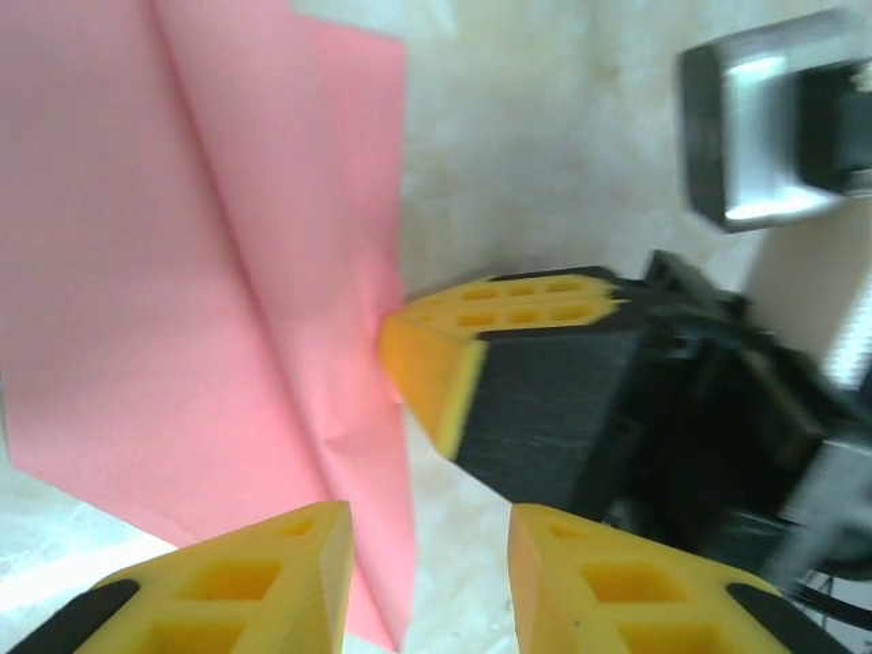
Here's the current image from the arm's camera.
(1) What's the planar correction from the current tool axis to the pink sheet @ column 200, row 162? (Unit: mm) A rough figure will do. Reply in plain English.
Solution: Move the gripper 53 mm left and 53 mm up.
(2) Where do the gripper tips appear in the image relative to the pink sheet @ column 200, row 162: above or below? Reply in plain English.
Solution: In the image, the gripper tips are below the pink sheet @ column 200, row 162.
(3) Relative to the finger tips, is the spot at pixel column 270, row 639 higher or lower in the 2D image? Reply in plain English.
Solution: In the 2D image, the spot at pixel column 270, row 639 appears lower than the finger tips.
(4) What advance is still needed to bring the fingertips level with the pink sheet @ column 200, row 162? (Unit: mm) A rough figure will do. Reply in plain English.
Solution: About 57 mm.
